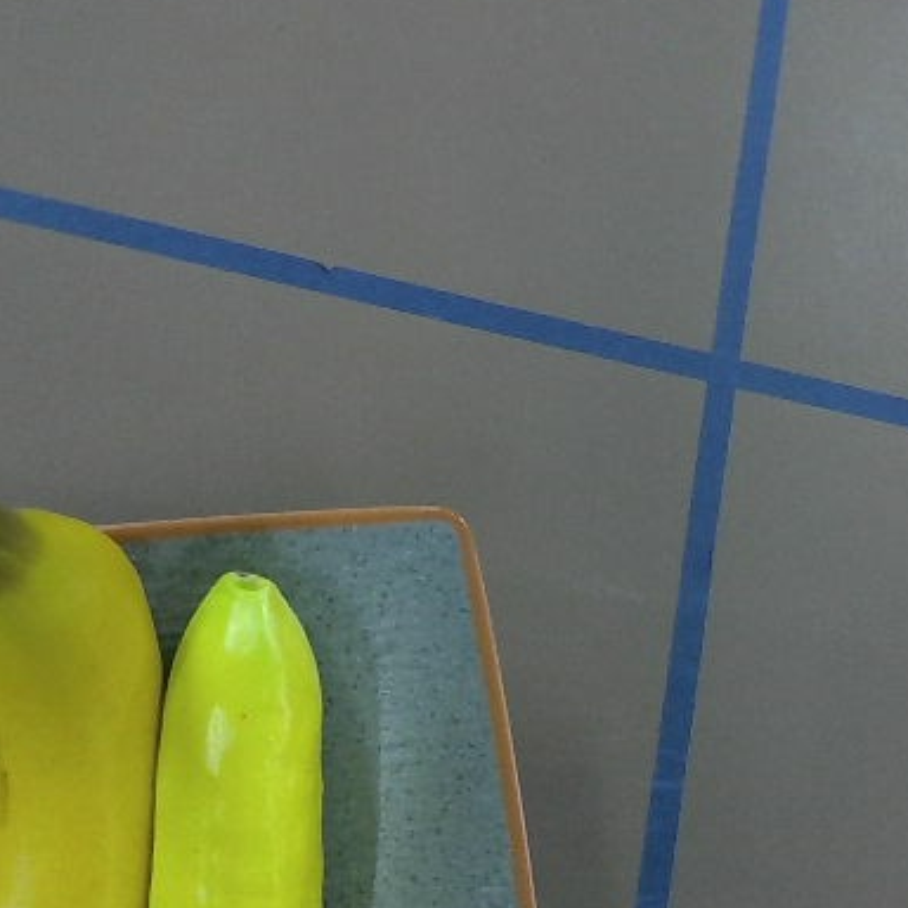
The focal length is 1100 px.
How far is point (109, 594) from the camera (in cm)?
23.8
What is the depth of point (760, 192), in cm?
38.1
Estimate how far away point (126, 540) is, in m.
0.27
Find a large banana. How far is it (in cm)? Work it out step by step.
Position in the image: (235, 892)
Endpoints: (155, 842), (322, 859)
Size in the image = sqrt((322 - 155)**2 + (859 - 842)**2) = 168 px
True size ~ 3.8 cm
Distance = focal length * true size / size in the image = 1100 * 3.8 / 168 = 24.9 cm
